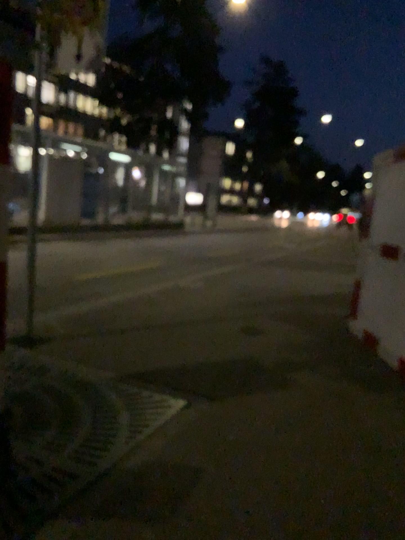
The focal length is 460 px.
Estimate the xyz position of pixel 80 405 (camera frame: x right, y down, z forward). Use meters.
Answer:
(-0.80, 0.92, 3.01)

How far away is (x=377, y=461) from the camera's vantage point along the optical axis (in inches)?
103

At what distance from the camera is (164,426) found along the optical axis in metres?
2.83

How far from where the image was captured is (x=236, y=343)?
465 cm

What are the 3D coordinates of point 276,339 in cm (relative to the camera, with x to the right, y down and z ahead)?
(80, 81, 493)

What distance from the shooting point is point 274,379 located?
3.73m

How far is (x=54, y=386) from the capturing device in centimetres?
321

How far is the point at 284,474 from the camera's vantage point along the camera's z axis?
2.40m

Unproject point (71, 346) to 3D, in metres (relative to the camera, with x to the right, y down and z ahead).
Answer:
(-1.15, 0.73, 4.08)

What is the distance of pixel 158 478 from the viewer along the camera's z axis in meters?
2.27

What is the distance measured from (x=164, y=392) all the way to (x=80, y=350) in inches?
41.5

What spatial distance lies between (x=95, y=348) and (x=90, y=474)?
6.15 ft

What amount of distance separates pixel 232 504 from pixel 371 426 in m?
1.34

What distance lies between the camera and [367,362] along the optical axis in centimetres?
438

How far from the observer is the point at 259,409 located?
3.16 metres

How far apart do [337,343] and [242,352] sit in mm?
1205
